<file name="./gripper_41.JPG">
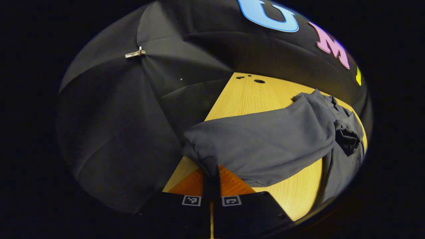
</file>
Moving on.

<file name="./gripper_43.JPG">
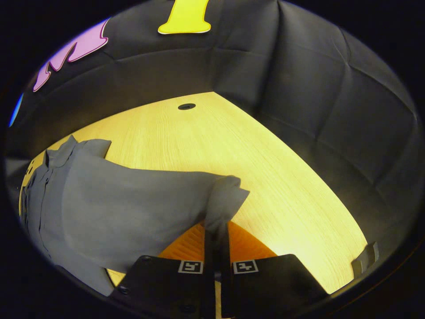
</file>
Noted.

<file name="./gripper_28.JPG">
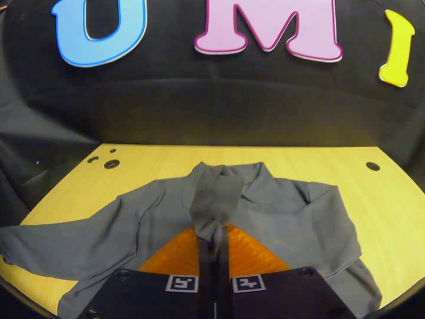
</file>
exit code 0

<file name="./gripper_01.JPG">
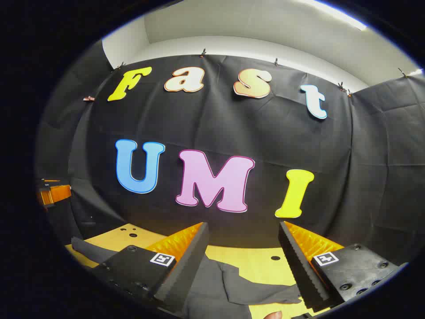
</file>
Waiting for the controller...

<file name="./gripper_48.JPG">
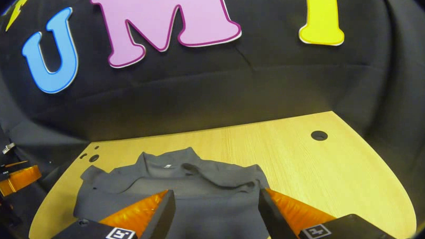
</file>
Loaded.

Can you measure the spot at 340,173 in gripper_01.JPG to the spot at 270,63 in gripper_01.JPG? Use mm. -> Approx. 1047 mm.
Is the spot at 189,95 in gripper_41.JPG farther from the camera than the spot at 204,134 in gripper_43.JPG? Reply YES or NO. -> YES.
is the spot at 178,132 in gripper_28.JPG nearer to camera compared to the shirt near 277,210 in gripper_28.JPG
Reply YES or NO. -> NO.
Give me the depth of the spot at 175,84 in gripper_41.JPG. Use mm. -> Approx. 473 mm.
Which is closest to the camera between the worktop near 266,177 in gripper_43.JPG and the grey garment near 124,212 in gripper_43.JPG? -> The grey garment.
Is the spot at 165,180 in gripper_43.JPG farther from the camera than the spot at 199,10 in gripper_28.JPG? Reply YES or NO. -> NO.
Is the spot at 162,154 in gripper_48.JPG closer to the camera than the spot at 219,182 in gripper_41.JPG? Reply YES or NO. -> NO.
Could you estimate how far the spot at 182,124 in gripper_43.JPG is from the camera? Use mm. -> Approx. 316 mm.
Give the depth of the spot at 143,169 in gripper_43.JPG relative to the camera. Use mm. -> Approx. 213 mm.
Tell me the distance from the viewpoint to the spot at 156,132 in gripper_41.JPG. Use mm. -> Approx. 473 mm.
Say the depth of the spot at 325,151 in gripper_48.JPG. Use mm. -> Approx. 365 mm.
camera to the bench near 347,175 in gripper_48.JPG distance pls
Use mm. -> Approx. 274 mm.
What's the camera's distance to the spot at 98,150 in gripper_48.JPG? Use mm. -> Approx. 604 mm.
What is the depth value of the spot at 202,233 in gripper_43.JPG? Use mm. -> Approx. 111 mm.
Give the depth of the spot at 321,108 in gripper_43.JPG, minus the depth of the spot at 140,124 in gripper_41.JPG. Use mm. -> -74 mm.
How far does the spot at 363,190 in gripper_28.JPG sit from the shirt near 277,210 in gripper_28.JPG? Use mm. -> Approx. 260 mm.
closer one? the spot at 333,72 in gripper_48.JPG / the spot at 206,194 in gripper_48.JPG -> The spot at 206,194 in gripper_48.JPG.
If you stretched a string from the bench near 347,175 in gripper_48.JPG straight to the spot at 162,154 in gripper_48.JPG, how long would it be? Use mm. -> Approx. 514 mm.
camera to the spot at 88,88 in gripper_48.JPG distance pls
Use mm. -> Approx. 424 mm.
